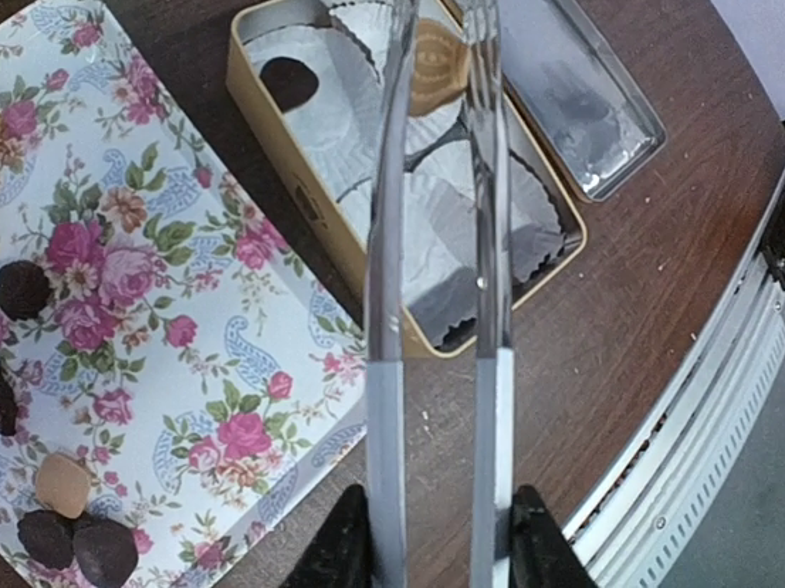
Operator: Estimate how much forward motion is left before the fingertips draw even with the floral tray @ (180, 333).
Robot: Roughly 0.10 m ahead of the tips.
Operator: Estimate how much forward motion is left before the fingertips draw even with the shallow silver tray @ (564, 75).
Robot: Roughly 0.30 m ahead of the tips.
Operator: The shallow silver tray @ (564, 75) sideways from the fingers: how far?
Robot: Should be 0.09 m right.
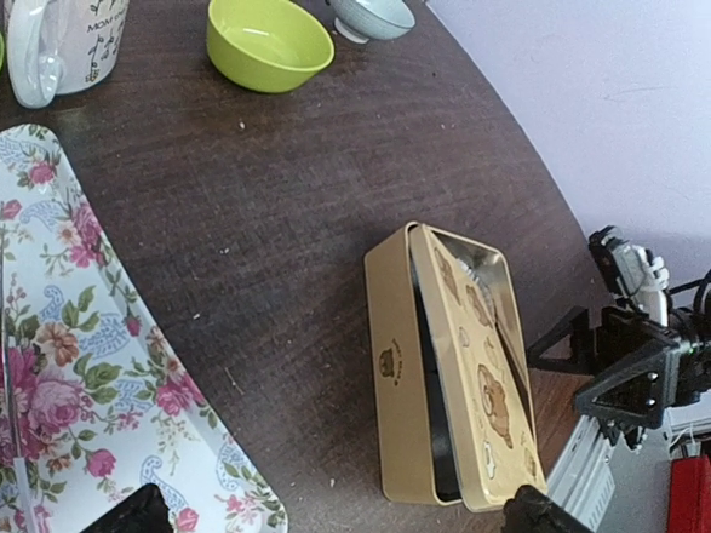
Operator: Estimate how much forward motion is left before the fingertips draw even with the floral tray @ (118, 401).
Robot: Roughly 0.09 m ahead of the tips.
Operator: The floral tray @ (118, 401) sideways from the fingers: how far?
Robot: Should be 0.12 m left.
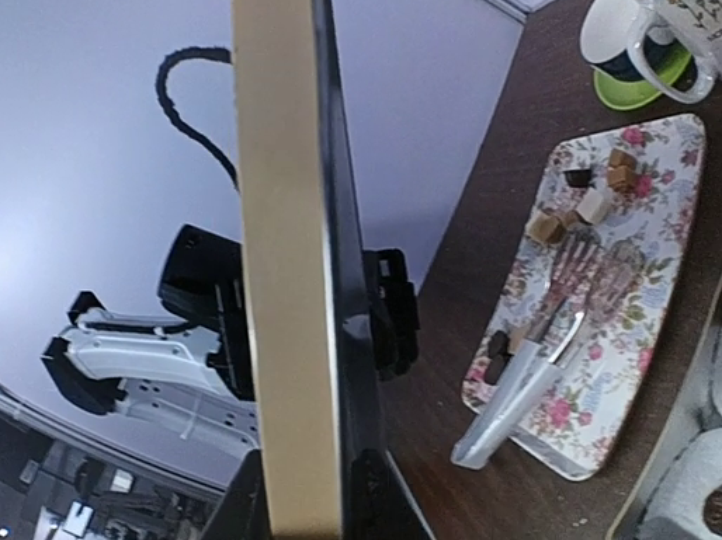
Operator: Estimate how much forward motion is left before the fingertips draw even with the floral tray @ (656, 288).
Robot: Roughly 0.18 m ahead of the tips.
Operator: The floral tray @ (656, 288) sideways from the fingers: how far?
Robot: Should be 0.26 m right.
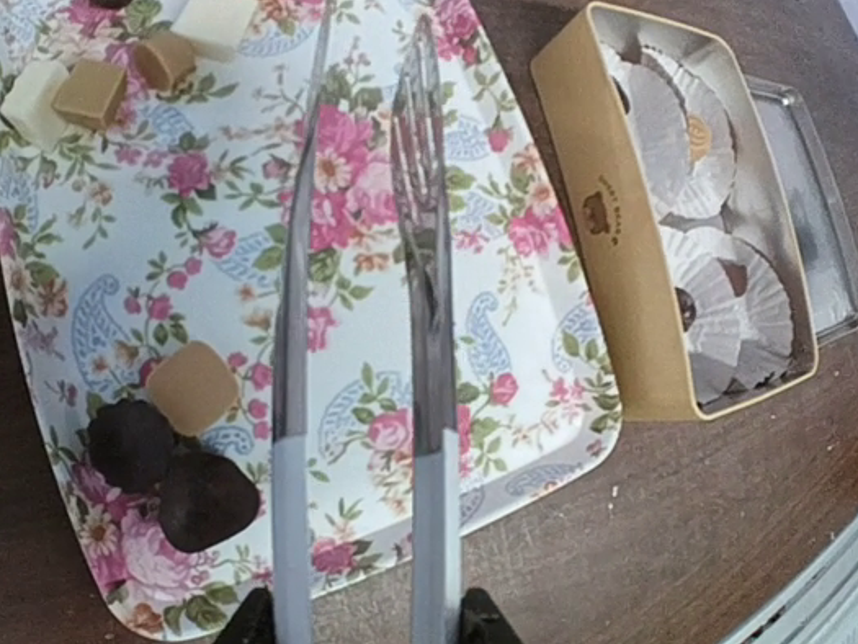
Operator: Estimate how much forward motion is left before the fingertips draw even with the floral tray @ (527, 347).
Robot: Roughly 0.14 m ahead of the tips.
Operator: The floral tray @ (527, 347) sideways from the fingers: how far?
Robot: Should be 0.07 m right.
